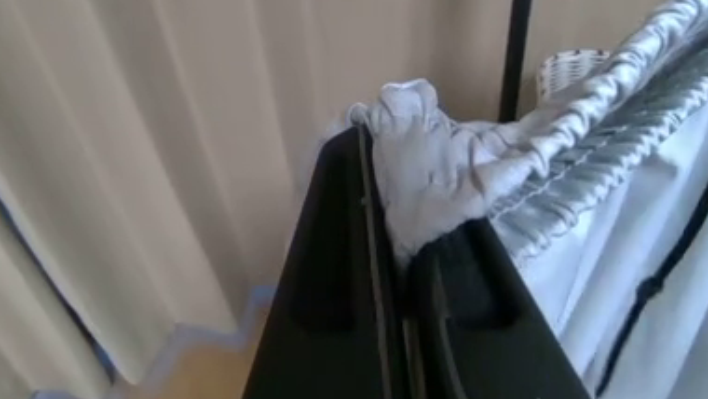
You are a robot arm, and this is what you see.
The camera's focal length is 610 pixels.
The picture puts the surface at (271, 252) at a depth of 109.4 centimetres.
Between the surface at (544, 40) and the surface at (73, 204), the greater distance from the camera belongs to the surface at (544, 40).
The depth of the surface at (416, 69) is 96.3 centimetres.
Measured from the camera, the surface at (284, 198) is 99.2 centimetres away.
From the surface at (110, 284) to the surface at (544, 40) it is 84.9 centimetres.
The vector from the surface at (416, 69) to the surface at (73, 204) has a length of 55.3 centimetres.
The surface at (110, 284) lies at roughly 96.4 centimetres from the camera.
